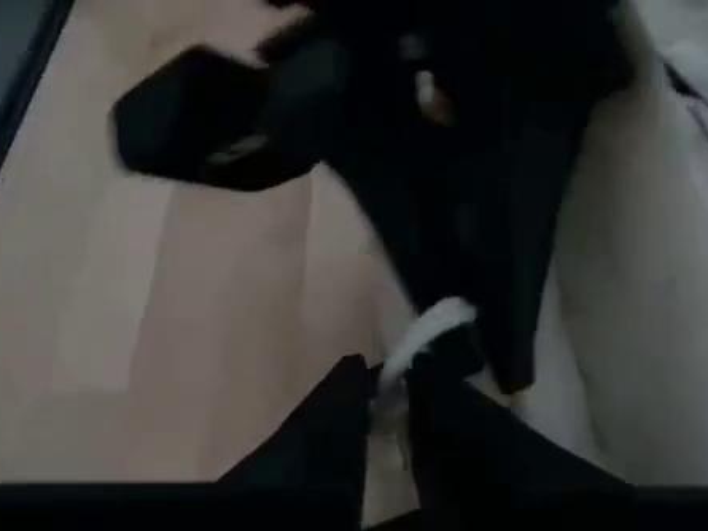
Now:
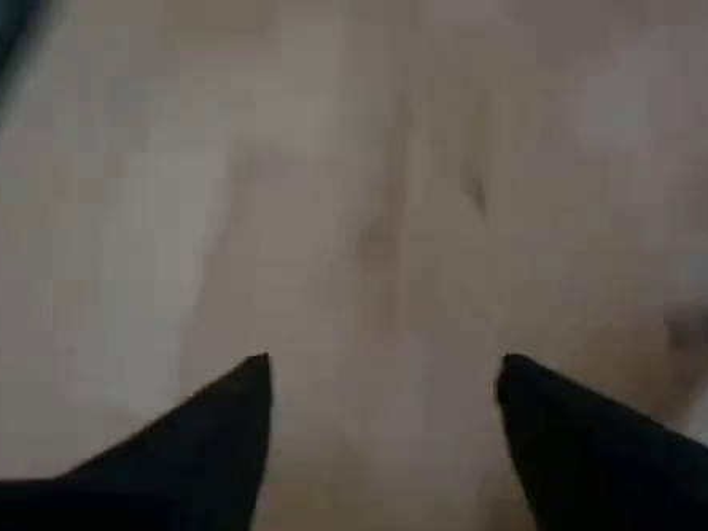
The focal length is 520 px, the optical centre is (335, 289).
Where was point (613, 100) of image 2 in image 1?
hidden
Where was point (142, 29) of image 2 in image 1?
[105, 109]
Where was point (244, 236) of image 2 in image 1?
[188, 250]
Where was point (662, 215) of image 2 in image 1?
hidden
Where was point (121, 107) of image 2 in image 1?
[91, 169]
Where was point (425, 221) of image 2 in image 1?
[332, 218]
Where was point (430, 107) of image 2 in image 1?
hidden
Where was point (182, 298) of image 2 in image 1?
[141, 302]
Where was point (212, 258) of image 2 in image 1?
[164, 269]
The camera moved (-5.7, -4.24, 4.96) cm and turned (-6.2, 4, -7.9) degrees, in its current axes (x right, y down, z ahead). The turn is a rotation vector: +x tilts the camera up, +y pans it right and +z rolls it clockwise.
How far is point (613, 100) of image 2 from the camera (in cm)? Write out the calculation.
In image 1: hidden, so can't triangulate
Depth ≈ 28.0 cm
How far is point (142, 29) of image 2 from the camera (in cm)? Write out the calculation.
In image 1: (105, 109)
Lens distortion: small
With the camera's turn undone = (105, 109) rotated by (6.2, -4, 7.9) degrees = (81, 0)
Shift in x = 81 − 142 = -61 px
Pixels from centre = 81 − 335 = -254 px
Depth = (focal length × move right − pixels from centre × move ahead) ÷ shift = (520 × (-5.7) − (-254) × 4.96) ÷ (-61) = (-2964 − (-1259.84)) ÷ (-61) = -1704.16 ÷ (-61) = 27.9 cm
